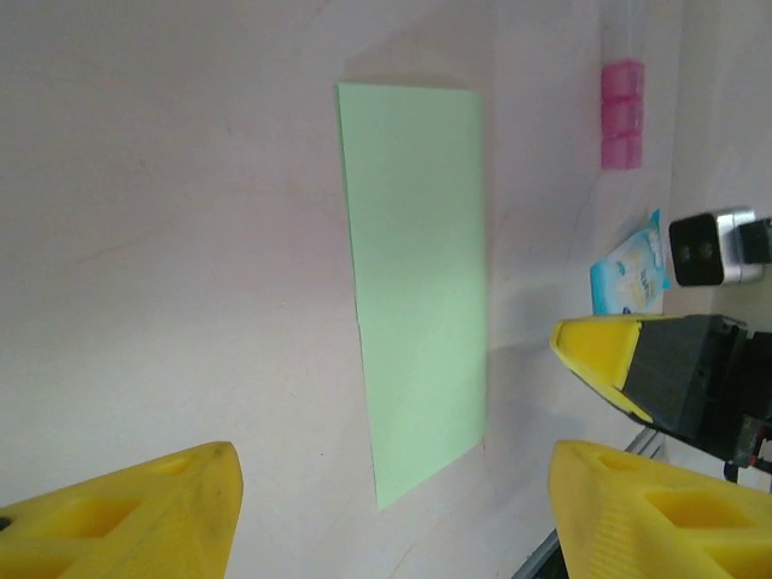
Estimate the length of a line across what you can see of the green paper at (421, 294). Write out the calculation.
Real span ~ 20.0 cm
Edge pixels: (408, 89), (434, 471)
Span in pixels = sqrt((434 - 408)**2 + (471 - 89)**2) = 383 px
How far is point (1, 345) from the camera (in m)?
0.119
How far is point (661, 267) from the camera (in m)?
0.502
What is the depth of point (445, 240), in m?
0.252
